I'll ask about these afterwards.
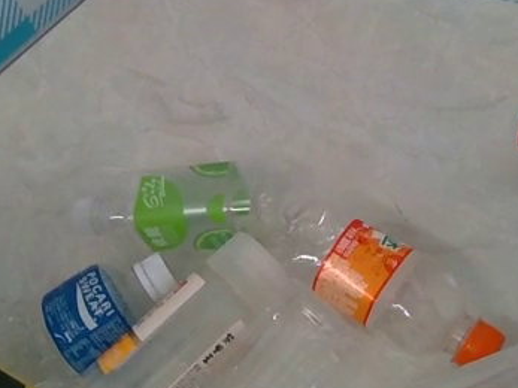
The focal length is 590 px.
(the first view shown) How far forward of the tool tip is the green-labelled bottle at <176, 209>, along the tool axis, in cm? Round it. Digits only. 30
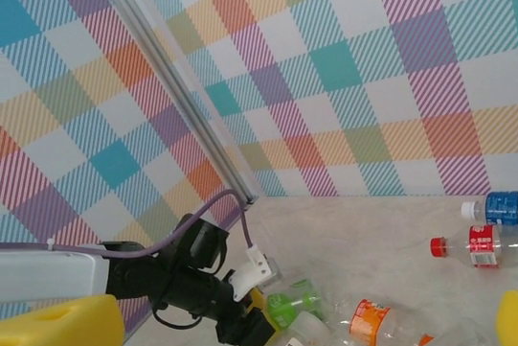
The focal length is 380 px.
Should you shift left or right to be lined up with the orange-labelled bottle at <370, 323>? right
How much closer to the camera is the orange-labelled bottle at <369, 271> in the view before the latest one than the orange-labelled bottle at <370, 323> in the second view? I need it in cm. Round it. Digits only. 14
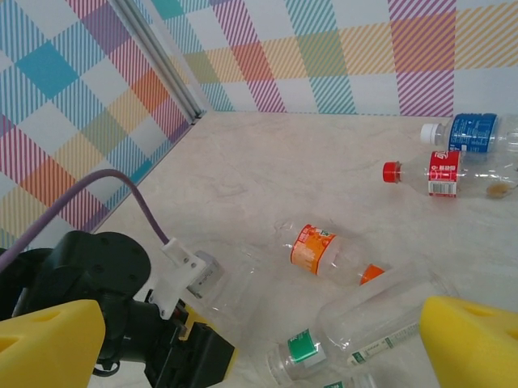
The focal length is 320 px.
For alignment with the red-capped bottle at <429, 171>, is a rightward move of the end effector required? Yes.
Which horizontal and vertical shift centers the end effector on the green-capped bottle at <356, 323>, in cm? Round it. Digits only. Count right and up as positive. [11, -20]
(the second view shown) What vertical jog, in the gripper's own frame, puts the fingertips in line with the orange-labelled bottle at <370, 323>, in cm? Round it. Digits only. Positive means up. -33
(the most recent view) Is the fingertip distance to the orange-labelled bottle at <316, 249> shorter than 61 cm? Yes.
